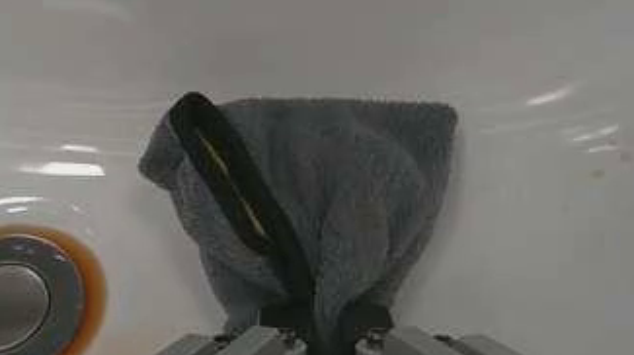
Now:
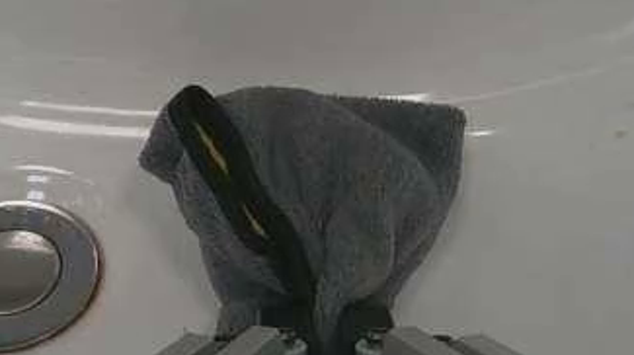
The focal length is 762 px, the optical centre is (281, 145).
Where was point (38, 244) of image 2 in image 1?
[27, 279]
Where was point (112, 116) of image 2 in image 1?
[97, 152]
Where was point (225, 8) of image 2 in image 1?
[201, 45]
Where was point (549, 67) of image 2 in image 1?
[529, 100]
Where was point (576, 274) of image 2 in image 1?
[553, 315]
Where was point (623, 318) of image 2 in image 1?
out of view
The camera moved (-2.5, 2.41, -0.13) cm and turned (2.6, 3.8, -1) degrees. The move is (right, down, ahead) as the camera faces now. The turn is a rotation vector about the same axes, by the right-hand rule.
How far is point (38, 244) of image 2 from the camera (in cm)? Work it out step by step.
In image 1: (27, 279)
Lens distortion: small
Without the rotation = (27, 279) rotated by (-2.6, -3.8, 1) degrees = (-36, 314)
Disparity in x = -36 - 38 = -74 px
Pixels from centre = -36 - 281 = -317 px
Depth = (focal length × move right - pixels from centre × move ahead) / disparity = (762 × (-2.5) - (-317) × (-0.13)) / (-74) = (-1905 - 41.21) / (-74) = -1946.21 / (-74) = 26.3 cm
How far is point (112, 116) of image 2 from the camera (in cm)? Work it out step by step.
In image 1: (97, 152)
Lens distortion: small
Without the rotation = (97, 152) rotated by (-2.6, -3.8, 1) degrees = (42, 183)
Disparity in x = 42 - 112 = -70 px
Pixels from centre = 42 - 281 = -239 px
Depth = (focal length × move right - pixels from centre × move ahead) / disparity = (762 × (-2.5) - (-239) × (-0.13)) / (-70) = (-1905 - 31.07) / (-70) = -1936.07 / (-70) = 27.7 cm
